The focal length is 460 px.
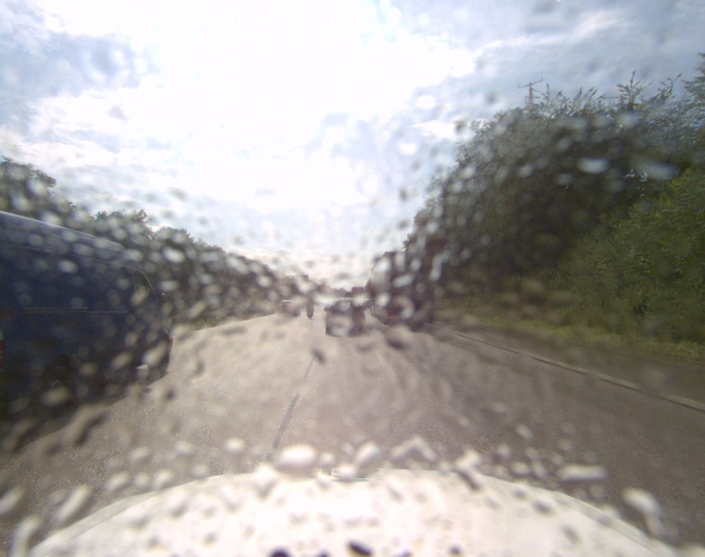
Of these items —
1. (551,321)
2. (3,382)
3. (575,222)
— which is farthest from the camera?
(575,222)

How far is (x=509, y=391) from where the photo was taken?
7.32m

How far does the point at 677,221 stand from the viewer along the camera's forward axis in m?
17.5

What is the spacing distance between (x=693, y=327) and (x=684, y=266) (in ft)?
7.77

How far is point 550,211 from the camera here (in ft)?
107

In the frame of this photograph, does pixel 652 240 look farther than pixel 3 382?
Yes

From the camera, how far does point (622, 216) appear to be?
24.5 m

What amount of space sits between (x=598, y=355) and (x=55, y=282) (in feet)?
38.8

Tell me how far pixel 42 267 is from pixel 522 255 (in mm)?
38543

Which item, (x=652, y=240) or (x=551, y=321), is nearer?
(x=652, y=240)

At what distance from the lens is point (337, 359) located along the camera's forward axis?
11.4 m

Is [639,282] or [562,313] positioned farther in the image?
[562,313]

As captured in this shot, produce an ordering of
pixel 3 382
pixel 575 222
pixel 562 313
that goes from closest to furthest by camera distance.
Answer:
pixel 3 382 < pixel 562 313 < pixel 575 222

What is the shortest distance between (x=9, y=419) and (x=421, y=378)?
6275 millimetres

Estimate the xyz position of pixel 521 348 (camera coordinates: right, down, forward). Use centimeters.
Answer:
(484, 201, 1325)

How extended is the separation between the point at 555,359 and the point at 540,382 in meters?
3.41

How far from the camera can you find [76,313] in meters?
6.35

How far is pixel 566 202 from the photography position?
2838 centimetres

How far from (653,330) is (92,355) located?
56.7ft

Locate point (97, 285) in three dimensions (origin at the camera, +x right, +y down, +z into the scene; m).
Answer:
(-3.99, 0.12, 6.98)

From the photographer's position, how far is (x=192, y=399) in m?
7.02

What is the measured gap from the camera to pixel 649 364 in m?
10.2

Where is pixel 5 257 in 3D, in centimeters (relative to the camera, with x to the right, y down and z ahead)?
(-402, -24, 515)
